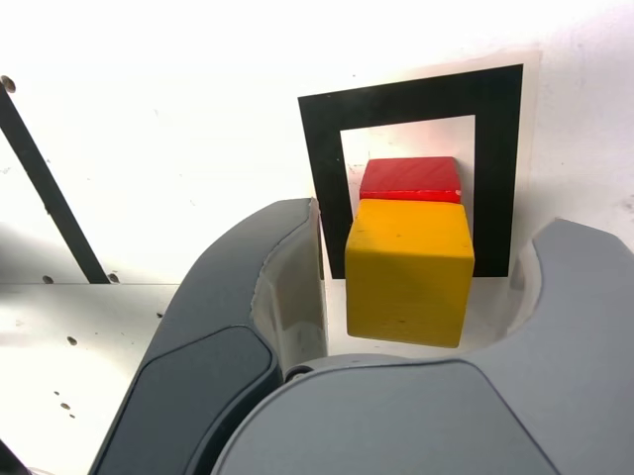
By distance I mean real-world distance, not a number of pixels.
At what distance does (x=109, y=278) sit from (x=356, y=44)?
0.765ft

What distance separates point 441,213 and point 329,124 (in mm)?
74

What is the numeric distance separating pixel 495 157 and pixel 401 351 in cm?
13.5

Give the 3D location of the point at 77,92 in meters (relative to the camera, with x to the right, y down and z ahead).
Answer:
(-0.130, -0.080, 0.210)

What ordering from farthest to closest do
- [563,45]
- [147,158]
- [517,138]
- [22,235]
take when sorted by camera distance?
[22,235], [147,158], [517,138], [563,45]

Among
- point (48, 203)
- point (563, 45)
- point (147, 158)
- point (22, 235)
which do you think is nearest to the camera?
point (563, 45)

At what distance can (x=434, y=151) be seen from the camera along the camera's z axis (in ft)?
0.60

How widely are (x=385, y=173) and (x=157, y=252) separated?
0.17 meters

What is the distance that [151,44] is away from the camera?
0.615 feet

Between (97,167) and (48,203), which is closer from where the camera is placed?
(97,167)

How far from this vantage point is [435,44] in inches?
6.30

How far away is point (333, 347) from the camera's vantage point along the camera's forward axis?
264 millimetres

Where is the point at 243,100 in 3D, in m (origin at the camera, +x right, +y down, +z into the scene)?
(-0.035, -0.068, 0.191)

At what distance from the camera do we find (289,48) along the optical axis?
17.4cm

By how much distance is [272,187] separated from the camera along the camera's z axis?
212 mm

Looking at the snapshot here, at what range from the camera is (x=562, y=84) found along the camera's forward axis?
0.514ft

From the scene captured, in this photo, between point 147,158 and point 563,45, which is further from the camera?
point 147,158

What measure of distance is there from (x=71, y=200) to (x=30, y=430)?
14.40 inches

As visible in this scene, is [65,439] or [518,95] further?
[65,439]

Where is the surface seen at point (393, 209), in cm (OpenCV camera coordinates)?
(3.1, -1.1, 15.1)

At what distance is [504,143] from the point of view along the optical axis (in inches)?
6.81

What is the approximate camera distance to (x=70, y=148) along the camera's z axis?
23.0 centimetres

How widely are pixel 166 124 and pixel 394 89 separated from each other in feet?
0.40
